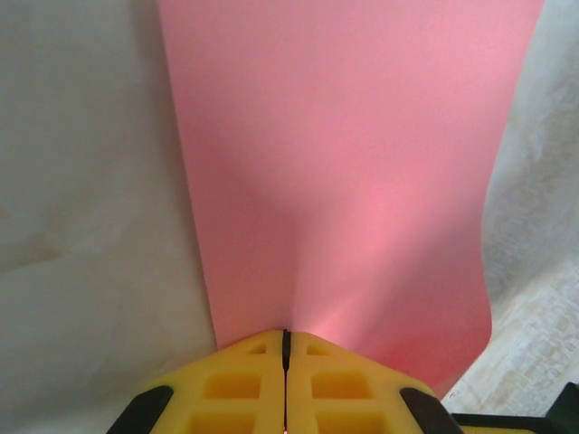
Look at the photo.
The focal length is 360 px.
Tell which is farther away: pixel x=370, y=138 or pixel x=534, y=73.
pixel x=534, y=73
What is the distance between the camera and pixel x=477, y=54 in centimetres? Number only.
8.6
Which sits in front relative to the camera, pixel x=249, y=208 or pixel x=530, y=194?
pixel x=249, y=208
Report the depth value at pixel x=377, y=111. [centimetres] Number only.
7.6
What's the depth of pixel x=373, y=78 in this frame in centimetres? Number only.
7.2
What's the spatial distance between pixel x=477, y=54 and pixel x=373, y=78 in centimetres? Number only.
3.4
